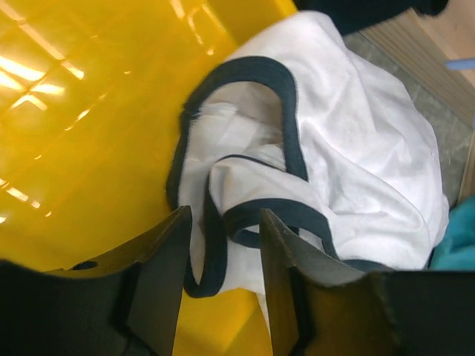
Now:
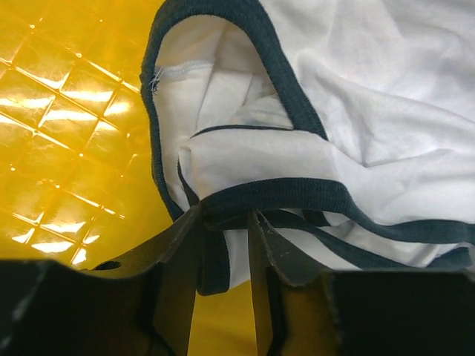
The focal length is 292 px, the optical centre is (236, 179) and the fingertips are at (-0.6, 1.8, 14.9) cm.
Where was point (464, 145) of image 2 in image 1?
[396, 212]
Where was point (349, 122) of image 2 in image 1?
[326, 179]
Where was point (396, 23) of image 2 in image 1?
[373, 120]
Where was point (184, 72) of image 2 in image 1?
[216, 110]
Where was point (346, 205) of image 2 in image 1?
[325, 234]
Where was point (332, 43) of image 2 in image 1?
[329, 120]
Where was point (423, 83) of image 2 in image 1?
[379, 164]
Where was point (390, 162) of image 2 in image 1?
[349, 214]
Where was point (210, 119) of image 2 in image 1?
[223, 150]
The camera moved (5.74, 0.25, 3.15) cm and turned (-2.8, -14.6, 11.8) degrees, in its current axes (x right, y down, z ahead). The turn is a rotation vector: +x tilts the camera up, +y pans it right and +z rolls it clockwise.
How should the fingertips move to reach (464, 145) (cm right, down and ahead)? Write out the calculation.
Match in image 1: (396, 212)
Lens distortion: small
Without the rotation = (396, 212) rotated by (2.8, 14.6, -11.8) degrees = (513, 154)
Parallax in x = 513 - 464 = 49 px
Pixels from centre = 513 - 236 = 277 px
Depth = (focal length * move right - pixels from centre * move ahead) / parallax = (292 * 5.74 - 277 * 3.15) / 49 = (1676.08 - 872.55) / 49 = 803.53 / 49 = 16.4 cm
Right of the camera ~ 13.0 cm
Down from the camera ~ -2.0 cm
From the fingertips = (right, down, depth) - fingertips = (13.0, -2.0, 16.4) - (-0.6, 1.8, 14.9) = (13.6, -3.8, 1.5) cm
Between the fingers? no
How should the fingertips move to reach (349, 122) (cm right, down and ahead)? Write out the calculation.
Match in image 1: (326, 179)
Lens distortion: small
Without the rotation = (326, 179) rotated by (2.8, 14.6, -11.8) degrees = (413, 135)
Parallax in x = 413 - 349 = 64 px
Pixels from centre = 413 - 236 = 177 px
Depth = (focal length * move right - pixels from centre * move ahead) / parallax = (292 * 5.74 - 177 * 3.15) / 64 = (1676.08 - 557.55) / 64 = 1118.53 / 64 = 17.5 cm
Right of the camera = (x - centre x) * depth / focal length = (349 - 236) * 17.5 / 292 = 6.8 cm
Down from the camera = (y - centre y) * depth / focal length = (122 - 179) * 17.5 / 292 = -3.4 cm
From the fingertips = (right, down, depth) - fingertips = (6.8, -3.4, 17.5) - (-0.6, 1.8, 14.9) = (7.4, -5.2, 2.6) cm
Between the fingers? no
